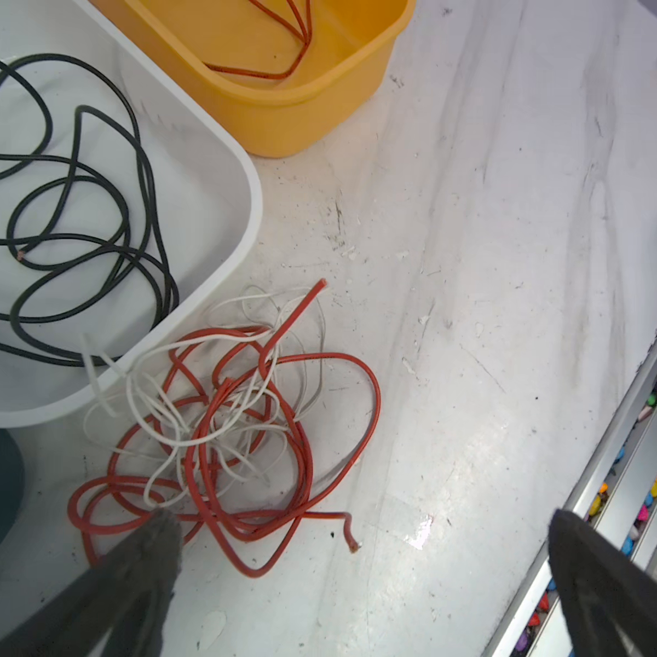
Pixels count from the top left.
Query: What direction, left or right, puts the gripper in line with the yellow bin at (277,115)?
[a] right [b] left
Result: [b]
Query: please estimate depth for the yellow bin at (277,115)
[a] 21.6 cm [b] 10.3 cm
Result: [a]
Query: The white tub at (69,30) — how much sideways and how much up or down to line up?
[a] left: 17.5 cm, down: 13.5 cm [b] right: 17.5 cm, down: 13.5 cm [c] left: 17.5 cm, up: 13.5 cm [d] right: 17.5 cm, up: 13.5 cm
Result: [c]
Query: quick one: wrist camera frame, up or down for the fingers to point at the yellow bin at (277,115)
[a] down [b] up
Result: [b]
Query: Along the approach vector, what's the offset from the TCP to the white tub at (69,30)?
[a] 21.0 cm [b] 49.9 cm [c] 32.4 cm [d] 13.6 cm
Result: [a]
